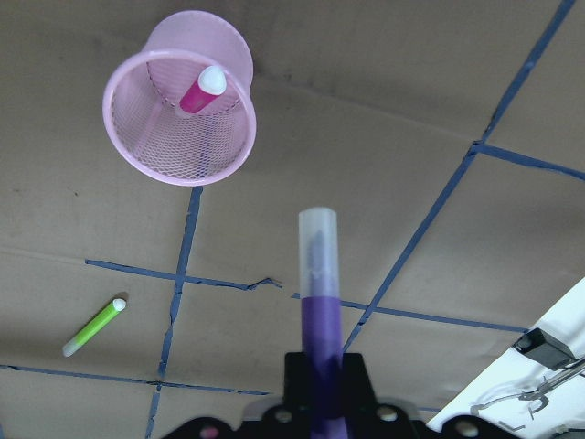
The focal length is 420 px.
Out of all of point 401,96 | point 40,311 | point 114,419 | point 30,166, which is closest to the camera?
point 401,96

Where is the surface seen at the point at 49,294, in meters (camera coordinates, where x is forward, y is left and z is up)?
(0.485, 0.283, -0.087)

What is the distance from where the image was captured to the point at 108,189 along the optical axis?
39.6 centimetres

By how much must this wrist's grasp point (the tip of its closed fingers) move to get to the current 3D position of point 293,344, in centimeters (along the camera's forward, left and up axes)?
(41.5, 1.5, -11.2)

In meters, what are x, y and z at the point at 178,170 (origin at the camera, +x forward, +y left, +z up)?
(0.281, 0.078, 0.032)

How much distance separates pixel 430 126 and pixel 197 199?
0.225 meters

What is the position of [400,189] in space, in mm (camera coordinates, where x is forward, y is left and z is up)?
(414, -102, 29)

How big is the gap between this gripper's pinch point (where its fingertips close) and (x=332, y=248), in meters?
0.047

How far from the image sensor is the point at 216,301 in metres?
0.509

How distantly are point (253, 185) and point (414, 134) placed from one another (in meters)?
0.154

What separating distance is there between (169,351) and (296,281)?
0.710ft

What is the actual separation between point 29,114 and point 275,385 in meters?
0.490

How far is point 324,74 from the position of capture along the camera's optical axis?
33.5 cm

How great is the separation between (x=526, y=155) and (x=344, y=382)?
1.132 feet

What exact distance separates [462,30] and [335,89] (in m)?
0.104

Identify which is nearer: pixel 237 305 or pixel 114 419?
pixel 237 305

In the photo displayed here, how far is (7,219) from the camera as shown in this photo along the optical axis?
16.21 inches

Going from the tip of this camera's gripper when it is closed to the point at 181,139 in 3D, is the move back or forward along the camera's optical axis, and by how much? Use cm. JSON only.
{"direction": "forward", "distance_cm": 15.0}

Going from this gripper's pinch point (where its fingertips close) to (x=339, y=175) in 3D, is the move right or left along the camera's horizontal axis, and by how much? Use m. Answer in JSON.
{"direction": "right", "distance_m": 0.029}

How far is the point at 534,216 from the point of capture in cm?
44.7

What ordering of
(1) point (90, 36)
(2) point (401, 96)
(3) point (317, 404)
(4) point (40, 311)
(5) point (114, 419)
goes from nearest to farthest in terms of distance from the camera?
(3) point (317, 404)
(1) point (90, 36)
(2) point (401, 96)
(4) point (40, 311)
(5) point (114, 419)

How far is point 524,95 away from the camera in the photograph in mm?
357

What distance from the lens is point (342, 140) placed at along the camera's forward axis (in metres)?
0.375

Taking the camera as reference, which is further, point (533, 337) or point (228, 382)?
point (533, 337)

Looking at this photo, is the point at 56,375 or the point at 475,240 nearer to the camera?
the point at 475,240

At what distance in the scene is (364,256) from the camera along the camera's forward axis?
18.60 inches

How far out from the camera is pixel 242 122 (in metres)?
0.278
